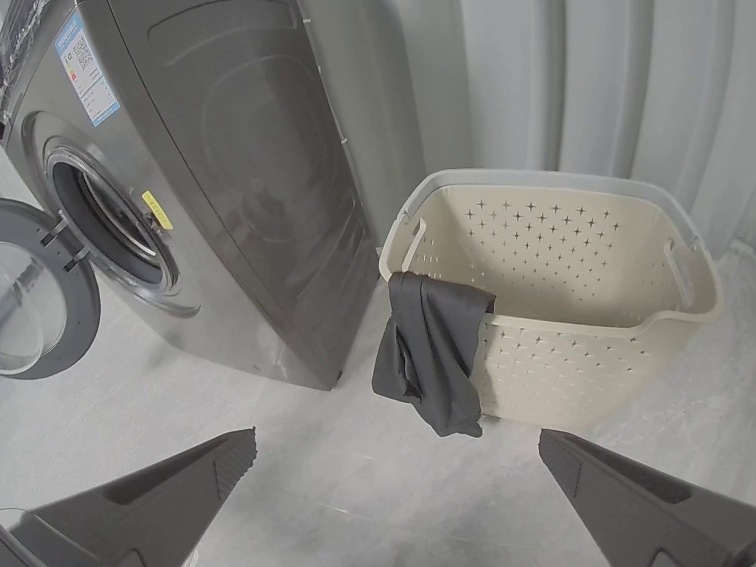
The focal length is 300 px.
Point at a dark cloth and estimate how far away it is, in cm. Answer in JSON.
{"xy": [426, 354], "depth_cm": 33.1}
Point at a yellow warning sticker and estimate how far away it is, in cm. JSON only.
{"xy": [147, 195], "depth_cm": 28.9}
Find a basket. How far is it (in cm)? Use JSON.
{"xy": [597, 270], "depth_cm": 47.6}
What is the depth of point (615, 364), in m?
0.29
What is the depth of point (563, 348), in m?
0.31
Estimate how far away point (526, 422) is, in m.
0.48
